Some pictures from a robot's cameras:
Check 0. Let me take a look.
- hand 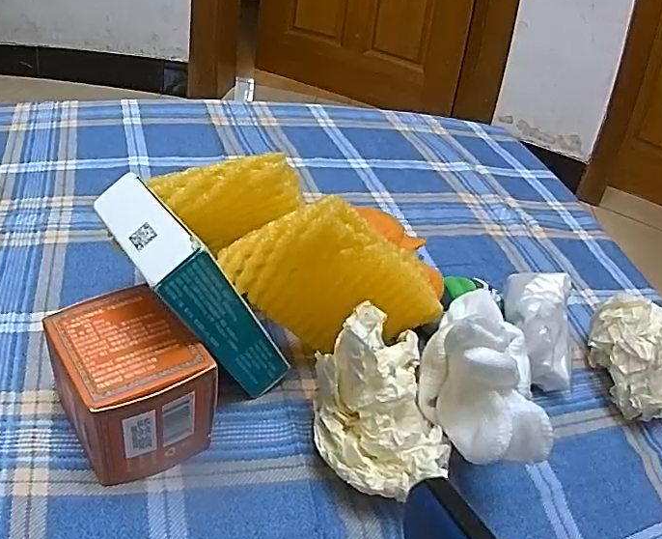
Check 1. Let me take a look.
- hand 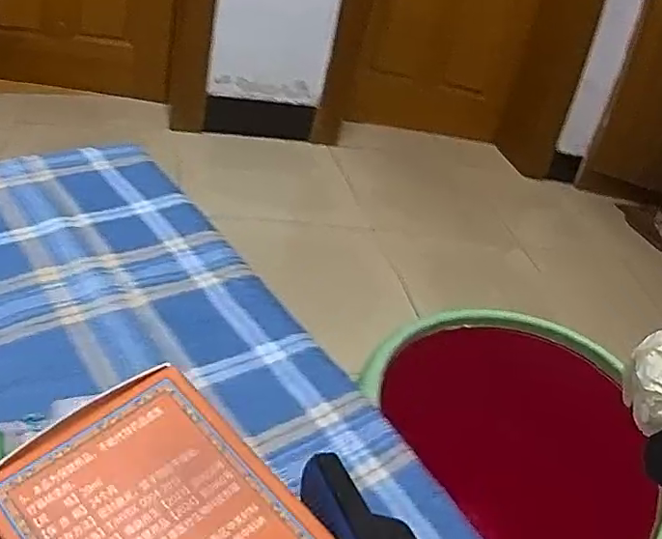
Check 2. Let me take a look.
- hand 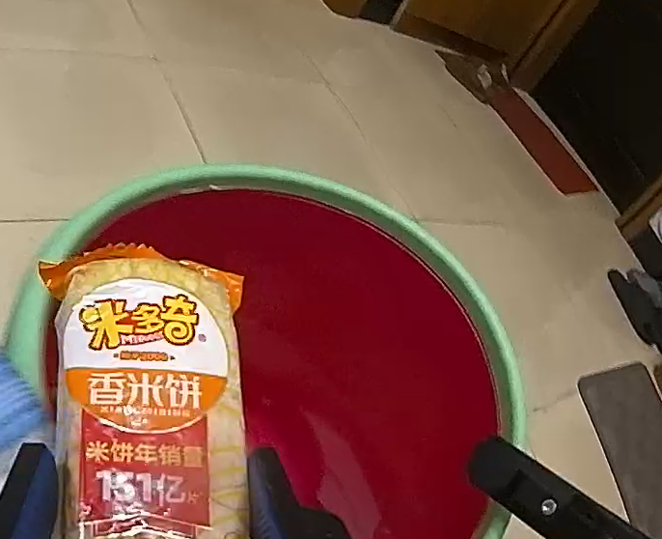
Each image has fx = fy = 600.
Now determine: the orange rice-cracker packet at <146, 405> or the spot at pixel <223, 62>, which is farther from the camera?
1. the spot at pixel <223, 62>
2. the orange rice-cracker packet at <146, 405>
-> 1.
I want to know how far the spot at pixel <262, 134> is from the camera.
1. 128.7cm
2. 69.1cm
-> 1.
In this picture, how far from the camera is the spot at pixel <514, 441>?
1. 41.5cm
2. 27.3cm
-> 2.
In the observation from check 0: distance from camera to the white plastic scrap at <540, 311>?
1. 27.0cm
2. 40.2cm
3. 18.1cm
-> 1.
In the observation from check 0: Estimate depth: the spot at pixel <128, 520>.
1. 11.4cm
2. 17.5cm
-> 2.
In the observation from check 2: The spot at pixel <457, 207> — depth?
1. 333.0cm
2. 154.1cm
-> 2.
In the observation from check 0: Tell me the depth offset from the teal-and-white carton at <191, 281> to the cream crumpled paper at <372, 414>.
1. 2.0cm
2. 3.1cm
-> 2.
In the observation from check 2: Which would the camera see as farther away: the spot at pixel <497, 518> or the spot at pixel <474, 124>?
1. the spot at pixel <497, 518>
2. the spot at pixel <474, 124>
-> 2.
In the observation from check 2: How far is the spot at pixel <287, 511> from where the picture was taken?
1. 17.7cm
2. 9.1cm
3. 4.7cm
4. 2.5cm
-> 2.
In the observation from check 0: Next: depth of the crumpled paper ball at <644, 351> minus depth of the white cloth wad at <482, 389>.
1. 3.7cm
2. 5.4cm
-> 2.
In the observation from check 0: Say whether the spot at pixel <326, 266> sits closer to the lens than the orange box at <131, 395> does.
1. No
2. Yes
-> 1.
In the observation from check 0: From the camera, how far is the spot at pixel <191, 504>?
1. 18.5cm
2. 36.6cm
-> 1.
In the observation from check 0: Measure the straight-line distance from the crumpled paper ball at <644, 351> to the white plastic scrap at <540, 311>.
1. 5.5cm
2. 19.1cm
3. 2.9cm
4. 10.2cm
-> 1.
